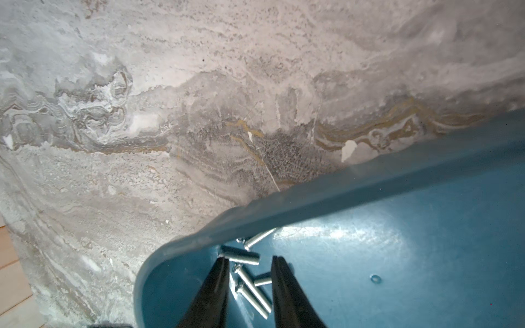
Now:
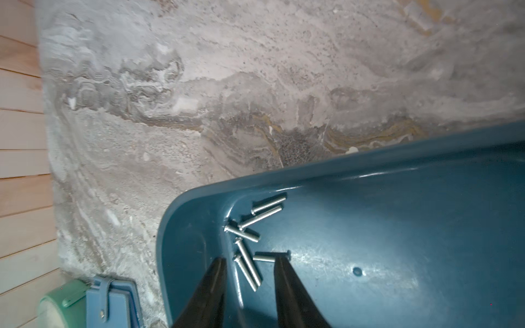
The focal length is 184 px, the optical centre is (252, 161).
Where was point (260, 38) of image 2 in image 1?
[217, 26]
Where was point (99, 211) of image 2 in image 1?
[73, 259]
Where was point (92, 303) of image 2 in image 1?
out of view
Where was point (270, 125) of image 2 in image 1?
[249, 130]
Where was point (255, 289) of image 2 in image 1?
[266, 317]
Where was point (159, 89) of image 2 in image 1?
[108, 109]
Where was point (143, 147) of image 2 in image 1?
[106, 180]
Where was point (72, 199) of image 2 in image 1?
[39, 250]
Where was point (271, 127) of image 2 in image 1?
[251, 133]
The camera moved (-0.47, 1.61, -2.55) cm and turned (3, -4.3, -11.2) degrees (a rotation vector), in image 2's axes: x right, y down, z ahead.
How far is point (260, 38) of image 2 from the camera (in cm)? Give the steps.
In image 1: (217, 26)
Lens distortion: small, but non-square pixels can throw off triangulation
Depth by eye ~ 15.3 cm
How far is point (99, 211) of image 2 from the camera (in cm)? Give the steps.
In image 1: (73, 259)
Lens distortion: small, but non-square pixels can throw off triangulation
Depth by eye ~ 27.9 cm
